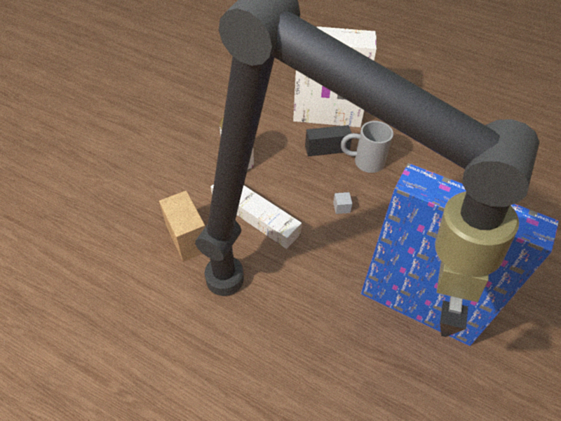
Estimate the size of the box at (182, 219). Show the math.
Physical size ~ 12.0 cm
Edges: (171, 195), (198, 254)
Size in the image = sqrt((198 - 171)**2 + (254 - 195)**2) = 65 px
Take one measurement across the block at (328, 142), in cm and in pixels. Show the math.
Physical size ~ 6.1 cm
Edges: (327, 127), (329, 154)
Size in the image = sqrt((329 - 327)**2 + (154 - 127)**2) = 27 px
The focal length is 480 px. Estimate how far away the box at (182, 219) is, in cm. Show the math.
Depth = focal length * physical size / size in the image = 480 * 12.0 / 65 = 88.6 cm
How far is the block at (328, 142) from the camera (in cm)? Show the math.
Depth = focal length * physical size / size in the image = 480 * 6.1 / 27 = 108.4 cm
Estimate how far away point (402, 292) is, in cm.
78.8
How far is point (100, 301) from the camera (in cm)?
84.0
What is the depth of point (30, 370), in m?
0.764
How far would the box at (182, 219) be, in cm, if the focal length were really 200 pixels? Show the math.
Depth = focal length * physical size / size in the image = 200 * 12.0 / 65 = 36.9 cm
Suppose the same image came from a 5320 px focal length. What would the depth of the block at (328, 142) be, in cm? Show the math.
Depth = focal length * physical size / size in the image = 5320 * 6.1 / 27 = 1201.9 cm
